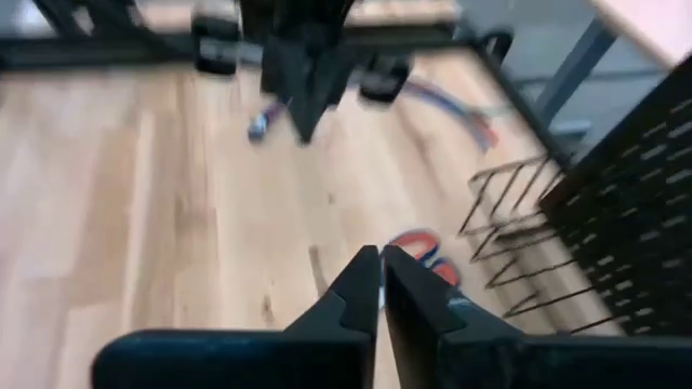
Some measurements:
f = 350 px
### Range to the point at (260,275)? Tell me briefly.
The depth is 353 mm.

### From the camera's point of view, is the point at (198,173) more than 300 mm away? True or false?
true

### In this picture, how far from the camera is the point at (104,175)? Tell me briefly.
400 mm or so.

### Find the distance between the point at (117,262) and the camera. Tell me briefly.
Close to 344 mm.

